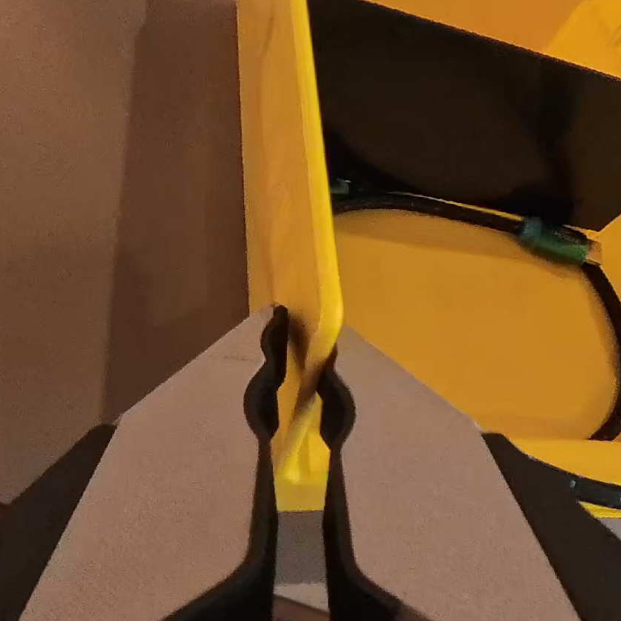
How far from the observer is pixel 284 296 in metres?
0.15

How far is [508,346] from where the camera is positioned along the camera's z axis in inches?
10.09

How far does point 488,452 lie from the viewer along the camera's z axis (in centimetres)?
9.0

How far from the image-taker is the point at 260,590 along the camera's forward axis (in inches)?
2.82

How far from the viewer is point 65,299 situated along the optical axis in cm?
20.6

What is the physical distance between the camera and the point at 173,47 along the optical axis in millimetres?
299
